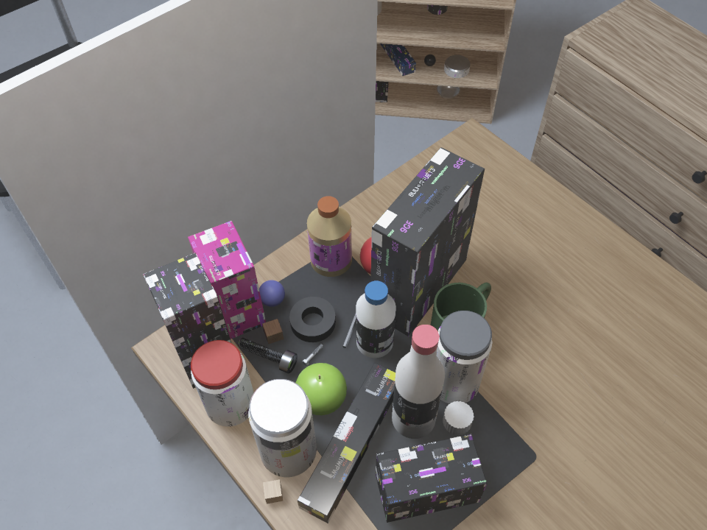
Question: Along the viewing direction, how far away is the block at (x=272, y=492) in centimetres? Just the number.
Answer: 95.2

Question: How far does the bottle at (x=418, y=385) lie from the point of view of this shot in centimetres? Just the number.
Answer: 88.7

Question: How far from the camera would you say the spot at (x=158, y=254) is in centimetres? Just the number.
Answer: 144.5

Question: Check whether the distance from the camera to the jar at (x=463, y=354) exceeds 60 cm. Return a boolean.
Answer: true

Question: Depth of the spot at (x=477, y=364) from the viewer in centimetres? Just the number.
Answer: 93.9

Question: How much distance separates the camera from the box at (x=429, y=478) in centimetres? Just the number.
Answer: 90.3

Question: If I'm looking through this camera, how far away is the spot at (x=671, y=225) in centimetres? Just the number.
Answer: 178.6

